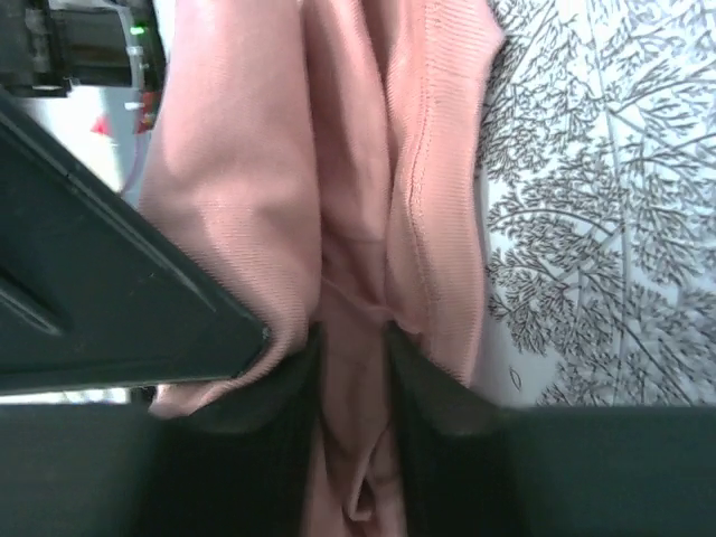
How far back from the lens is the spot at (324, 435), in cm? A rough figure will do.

12

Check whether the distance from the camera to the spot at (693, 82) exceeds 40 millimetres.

Yes.

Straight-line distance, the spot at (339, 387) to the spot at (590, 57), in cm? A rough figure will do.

10

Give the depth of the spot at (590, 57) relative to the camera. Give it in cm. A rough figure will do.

8

